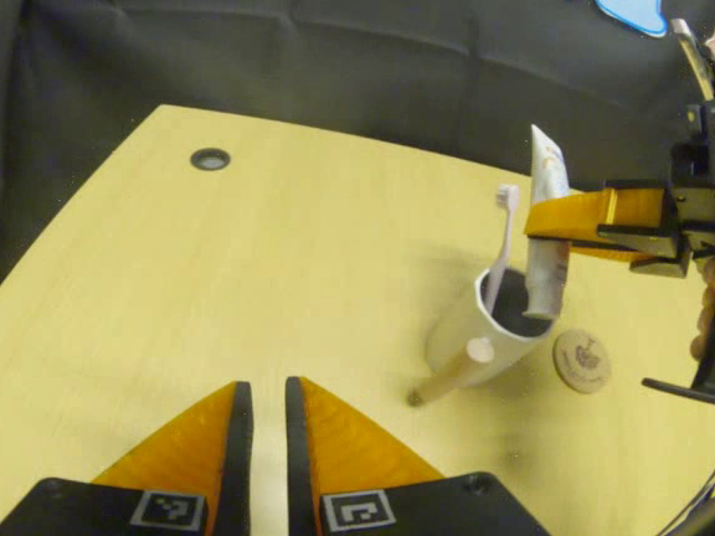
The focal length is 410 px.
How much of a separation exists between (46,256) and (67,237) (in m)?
0.04

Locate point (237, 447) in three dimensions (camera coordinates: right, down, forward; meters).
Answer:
(-0.032, 0.063, 0.105)

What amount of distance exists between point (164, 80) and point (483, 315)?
75.0 cm

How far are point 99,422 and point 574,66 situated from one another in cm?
95.3

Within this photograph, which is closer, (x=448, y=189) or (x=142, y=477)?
(x=142, y=477)

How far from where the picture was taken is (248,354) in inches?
13.36

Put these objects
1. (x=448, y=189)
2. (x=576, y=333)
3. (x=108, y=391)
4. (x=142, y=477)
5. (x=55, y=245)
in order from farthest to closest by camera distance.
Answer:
1. (x=448, y=189)
2. (x=576, y=333)
3. (x=55, y=245)
4. (x=108, y=391)
5. (x=142, y=477)

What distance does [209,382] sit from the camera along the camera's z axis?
31.0 centimetres

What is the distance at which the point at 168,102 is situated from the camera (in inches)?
26.46

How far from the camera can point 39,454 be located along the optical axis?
0.687ft

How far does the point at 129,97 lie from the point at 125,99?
0.042 ft

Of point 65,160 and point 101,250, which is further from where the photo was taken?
point 65,160

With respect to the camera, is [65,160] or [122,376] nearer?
[122,376]

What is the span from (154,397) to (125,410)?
0.093 ft

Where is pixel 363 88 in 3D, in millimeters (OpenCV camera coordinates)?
(25, -375, 669)

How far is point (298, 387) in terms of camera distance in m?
0.15

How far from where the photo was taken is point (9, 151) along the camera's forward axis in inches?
25.35

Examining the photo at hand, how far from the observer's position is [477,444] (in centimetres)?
33.2

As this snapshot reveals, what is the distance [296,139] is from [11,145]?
2.443ft

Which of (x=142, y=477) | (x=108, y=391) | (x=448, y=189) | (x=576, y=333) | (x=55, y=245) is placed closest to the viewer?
(x=142, y=477)

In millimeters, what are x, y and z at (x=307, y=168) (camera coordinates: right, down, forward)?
(-72, -167, 561)

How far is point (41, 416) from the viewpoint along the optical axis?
9.13 inches

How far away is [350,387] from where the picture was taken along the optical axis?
345 millimetres
